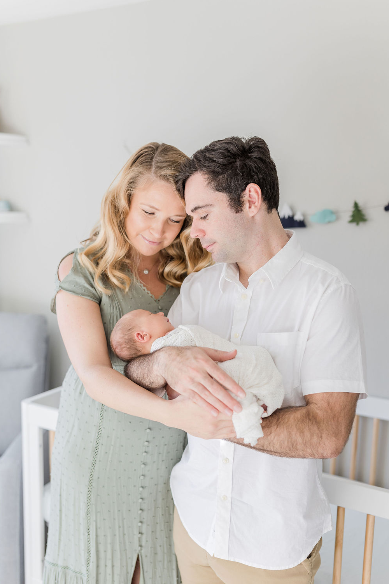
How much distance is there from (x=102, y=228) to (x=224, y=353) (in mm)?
603

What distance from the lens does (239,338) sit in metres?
1.24

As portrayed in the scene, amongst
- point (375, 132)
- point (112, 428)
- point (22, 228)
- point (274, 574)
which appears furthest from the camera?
point (22, 228)

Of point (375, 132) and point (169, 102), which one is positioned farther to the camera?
point (169, 102)

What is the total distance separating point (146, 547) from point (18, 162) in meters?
2.19

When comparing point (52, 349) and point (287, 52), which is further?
point (52, 349)

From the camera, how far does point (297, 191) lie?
209 centimetres

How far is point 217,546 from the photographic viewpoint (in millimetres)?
1188

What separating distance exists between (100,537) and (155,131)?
5.98ft

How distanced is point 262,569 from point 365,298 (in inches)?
48.0

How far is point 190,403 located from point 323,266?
1.58 feet

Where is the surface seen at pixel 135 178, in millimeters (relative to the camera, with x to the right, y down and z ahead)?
(-178, -339, 1421)

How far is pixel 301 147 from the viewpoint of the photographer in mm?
2055

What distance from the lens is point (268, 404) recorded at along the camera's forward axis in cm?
107

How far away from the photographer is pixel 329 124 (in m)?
1.99

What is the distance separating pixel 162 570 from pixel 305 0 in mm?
2184

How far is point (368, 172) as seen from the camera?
194 centimetres

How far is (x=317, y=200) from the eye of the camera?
2064 mm

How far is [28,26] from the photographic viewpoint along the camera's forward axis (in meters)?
2.62

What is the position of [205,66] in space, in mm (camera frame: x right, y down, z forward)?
(50, -1045, 2203)

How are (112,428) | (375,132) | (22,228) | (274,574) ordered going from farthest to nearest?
(22,228) → (375,132) → (112,428) → (274,574)

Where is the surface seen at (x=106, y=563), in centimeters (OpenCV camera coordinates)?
(-26, 81, 142)

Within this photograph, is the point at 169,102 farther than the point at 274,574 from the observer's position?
Yes
